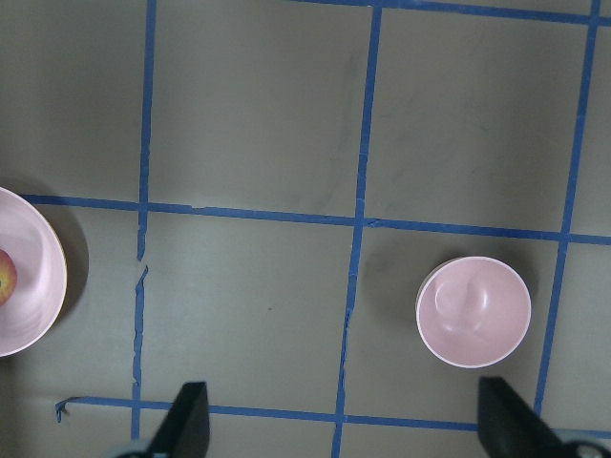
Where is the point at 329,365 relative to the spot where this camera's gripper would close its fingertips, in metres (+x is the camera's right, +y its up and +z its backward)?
(0.015, -0.102, -0.362)

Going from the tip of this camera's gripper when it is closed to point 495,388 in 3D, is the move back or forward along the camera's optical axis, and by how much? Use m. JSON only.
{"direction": "back", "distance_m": 0.025}

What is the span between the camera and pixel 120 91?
1.577 feet

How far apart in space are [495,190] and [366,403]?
290mm

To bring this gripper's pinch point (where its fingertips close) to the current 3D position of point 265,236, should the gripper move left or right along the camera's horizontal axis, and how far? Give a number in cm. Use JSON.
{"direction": "left", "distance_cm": 5.8}

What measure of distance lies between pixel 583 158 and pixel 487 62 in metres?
0.153

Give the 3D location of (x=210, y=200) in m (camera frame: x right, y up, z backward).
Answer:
(-0.108, 0.033, -0.496)

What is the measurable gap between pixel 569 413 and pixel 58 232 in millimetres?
637

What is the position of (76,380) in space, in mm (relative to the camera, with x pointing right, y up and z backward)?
(-271, -177, -522)

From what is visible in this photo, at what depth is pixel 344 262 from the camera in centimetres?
50.7

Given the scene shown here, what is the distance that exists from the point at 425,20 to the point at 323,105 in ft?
0.461

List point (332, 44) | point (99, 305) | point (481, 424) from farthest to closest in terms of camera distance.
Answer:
point (99, 305) → point (332, 44) → point (481, 424)

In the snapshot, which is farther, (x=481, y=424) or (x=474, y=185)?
(x=474, y=185)

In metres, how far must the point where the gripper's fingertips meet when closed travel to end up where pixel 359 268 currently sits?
0.351

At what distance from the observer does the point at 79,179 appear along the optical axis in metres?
0.492

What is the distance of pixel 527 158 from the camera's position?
0.493 m

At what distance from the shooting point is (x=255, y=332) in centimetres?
51.6

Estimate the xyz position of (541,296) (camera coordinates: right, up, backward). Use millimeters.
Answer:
(273, -77, -514)

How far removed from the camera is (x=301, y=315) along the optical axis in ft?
1.686

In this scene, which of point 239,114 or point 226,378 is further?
point 226,378

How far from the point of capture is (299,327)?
516 millimetres

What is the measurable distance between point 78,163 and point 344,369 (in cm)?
38.2

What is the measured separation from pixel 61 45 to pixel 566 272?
2.023 ft

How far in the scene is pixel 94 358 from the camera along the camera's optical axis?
1.701ft

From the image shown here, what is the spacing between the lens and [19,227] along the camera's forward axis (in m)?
0.494

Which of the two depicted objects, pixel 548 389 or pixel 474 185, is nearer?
pixel 474 185

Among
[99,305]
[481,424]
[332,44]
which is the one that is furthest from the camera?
[99,305]
